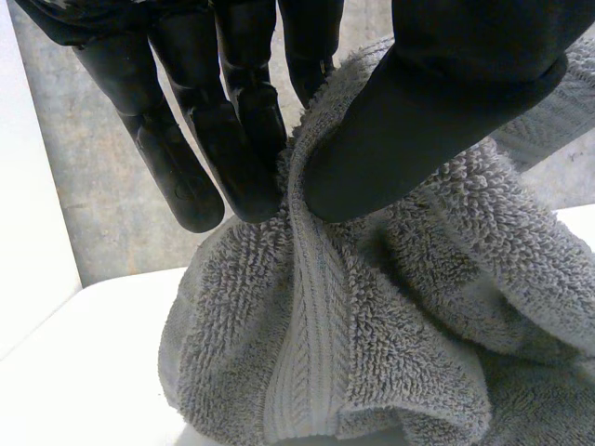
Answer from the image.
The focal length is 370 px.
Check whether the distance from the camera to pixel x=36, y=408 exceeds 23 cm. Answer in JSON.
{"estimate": true}
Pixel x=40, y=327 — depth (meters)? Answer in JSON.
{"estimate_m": 0.512}
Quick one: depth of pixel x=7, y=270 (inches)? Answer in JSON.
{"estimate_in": 19.0}
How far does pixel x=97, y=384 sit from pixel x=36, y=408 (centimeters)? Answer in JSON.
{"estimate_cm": 5.4}
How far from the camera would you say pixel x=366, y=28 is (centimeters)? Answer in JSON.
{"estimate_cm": 62.9}
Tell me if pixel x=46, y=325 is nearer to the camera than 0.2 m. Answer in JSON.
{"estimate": false}
